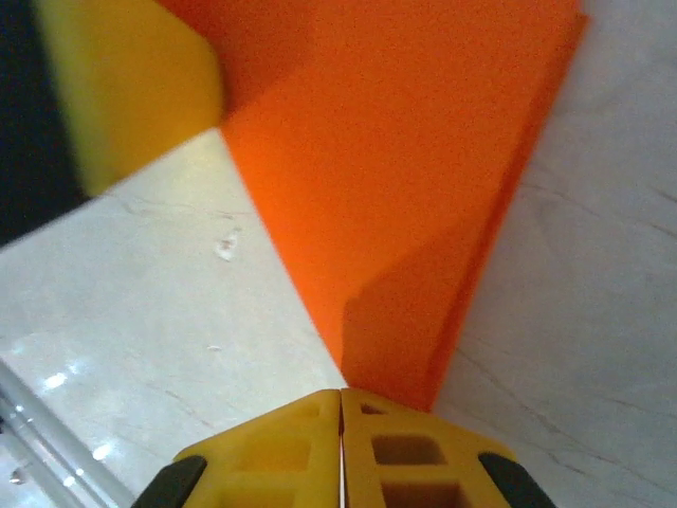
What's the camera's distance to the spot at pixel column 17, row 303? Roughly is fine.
19 cm or so.

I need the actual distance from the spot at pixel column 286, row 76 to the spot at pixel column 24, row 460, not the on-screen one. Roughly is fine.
I get 32 cm.

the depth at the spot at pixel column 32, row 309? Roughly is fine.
I'd estimate 18 cm.

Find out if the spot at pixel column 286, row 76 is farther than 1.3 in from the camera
yes

